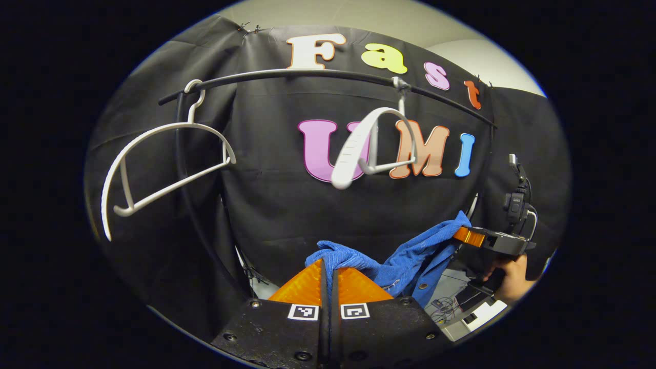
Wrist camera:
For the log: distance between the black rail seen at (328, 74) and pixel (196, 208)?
About 57.5 cm.
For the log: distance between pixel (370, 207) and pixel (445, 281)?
About 116.8 cm.
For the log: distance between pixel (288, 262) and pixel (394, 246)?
About 58.4 cm.
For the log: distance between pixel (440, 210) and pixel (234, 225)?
About 107.4 cm.
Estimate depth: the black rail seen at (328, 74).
About 19.2 cm.
